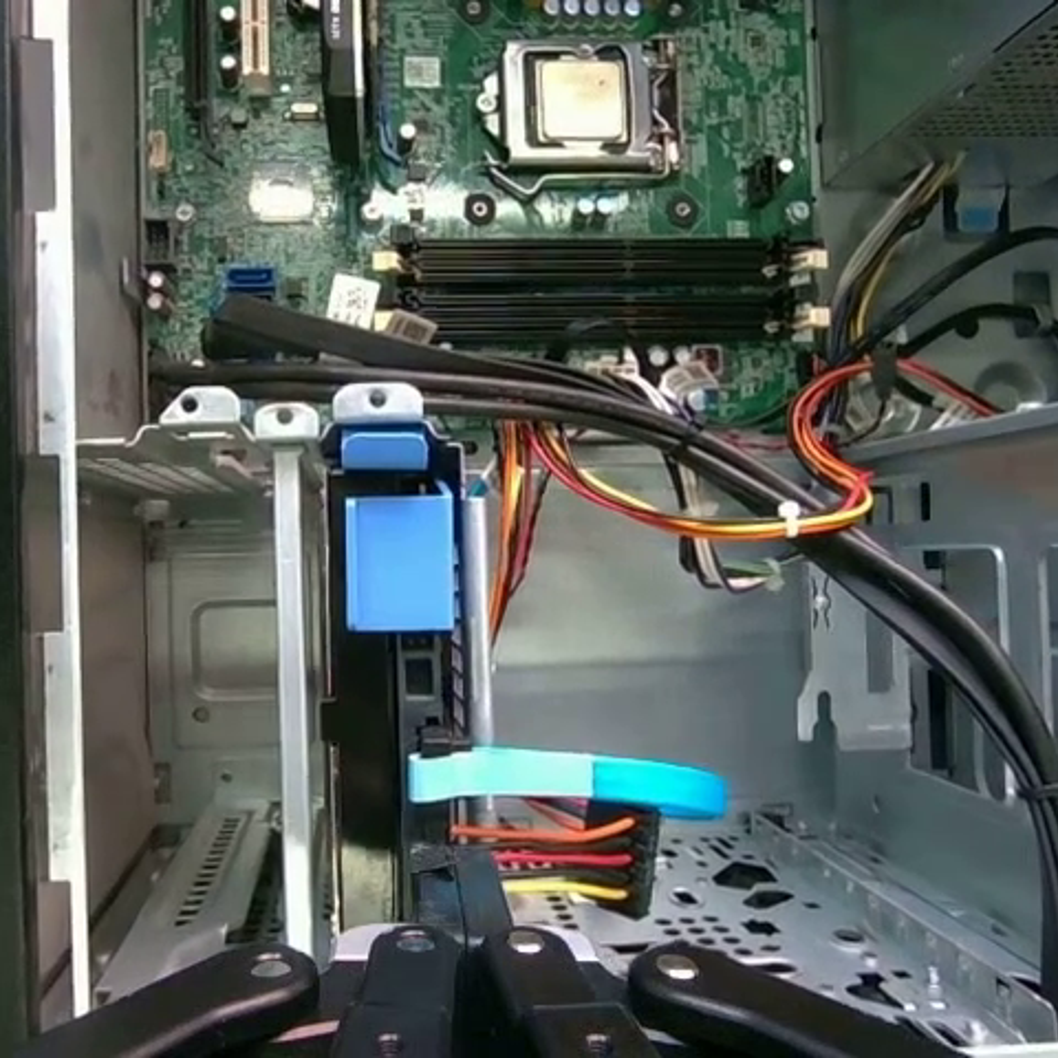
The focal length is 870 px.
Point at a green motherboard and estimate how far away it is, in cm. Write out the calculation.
Position in the image: (247, 186)
Edges: (144, 180), (812, 180)
Size in the image = 812 - 144 = 668 px
True size ≈ 24.6 cm
Distance = focal length · true size / size in the image = 870 · 24.6 / 668 = 32.0 cm
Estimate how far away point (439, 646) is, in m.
0.174
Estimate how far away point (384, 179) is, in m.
0.314
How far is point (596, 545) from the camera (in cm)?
33.2
